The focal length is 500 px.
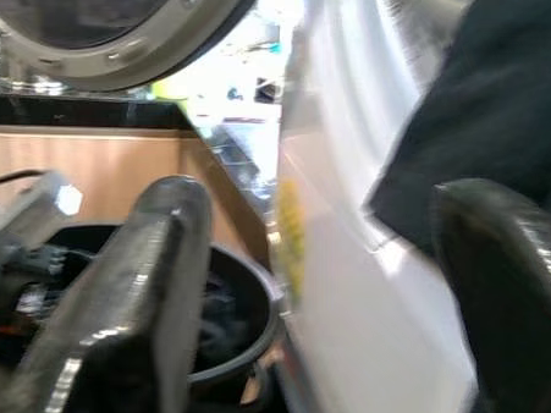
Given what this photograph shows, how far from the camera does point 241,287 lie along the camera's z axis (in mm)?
498

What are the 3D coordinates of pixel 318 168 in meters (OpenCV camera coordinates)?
(0.024, -0.022, 0.276)

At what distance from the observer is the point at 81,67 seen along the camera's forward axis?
377 millimetres

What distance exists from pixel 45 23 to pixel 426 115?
31.6 cm

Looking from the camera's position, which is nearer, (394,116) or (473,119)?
(473,119)

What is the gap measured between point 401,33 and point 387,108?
40mm

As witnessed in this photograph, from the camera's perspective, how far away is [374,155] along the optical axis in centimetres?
23.4

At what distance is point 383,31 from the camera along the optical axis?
0.253 metres

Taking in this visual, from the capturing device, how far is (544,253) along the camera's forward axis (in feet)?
0.222

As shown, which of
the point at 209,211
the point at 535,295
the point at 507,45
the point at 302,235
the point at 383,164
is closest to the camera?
the point at 535,295

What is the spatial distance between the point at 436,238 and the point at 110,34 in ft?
1.087

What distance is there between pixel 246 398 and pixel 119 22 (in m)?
0.303

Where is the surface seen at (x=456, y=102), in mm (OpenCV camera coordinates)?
(64, -37, 173)

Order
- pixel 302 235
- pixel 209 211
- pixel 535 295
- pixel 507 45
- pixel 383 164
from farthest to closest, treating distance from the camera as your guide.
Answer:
pixel 302 235
pixel 383 164
pixel 507 45
pixel 209 211
pixel 535 295

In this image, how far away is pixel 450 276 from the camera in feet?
0.303

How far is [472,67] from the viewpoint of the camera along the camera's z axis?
0.569ft

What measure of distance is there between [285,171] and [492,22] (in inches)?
7.15

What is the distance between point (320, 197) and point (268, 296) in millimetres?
208

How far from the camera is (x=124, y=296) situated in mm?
60

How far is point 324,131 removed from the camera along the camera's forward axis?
0.874 feet

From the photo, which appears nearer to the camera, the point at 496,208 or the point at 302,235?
the point at 496,208

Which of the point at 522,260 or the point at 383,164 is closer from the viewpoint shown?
the point at 522,260

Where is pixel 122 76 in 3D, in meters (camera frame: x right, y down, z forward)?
(-0.115, -0.098, 0.365)
